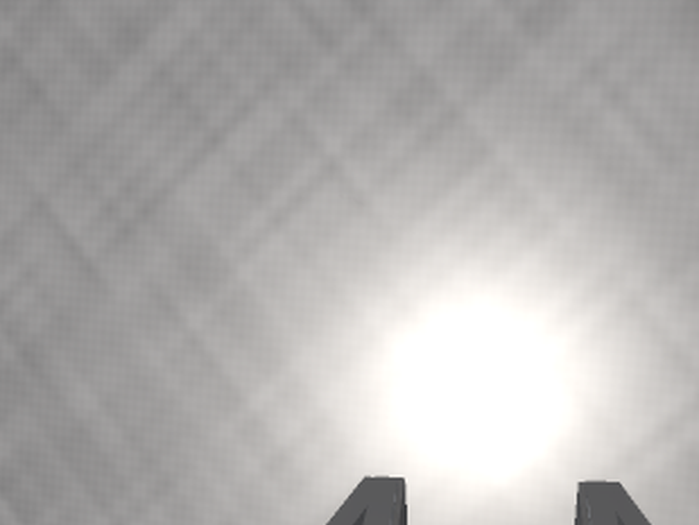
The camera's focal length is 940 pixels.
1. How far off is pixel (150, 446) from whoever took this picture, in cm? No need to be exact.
About 12 cm
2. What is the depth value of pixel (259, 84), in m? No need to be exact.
About 0.12 m
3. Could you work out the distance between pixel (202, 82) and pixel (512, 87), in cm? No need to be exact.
About 4 cm
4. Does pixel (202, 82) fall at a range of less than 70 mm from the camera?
No
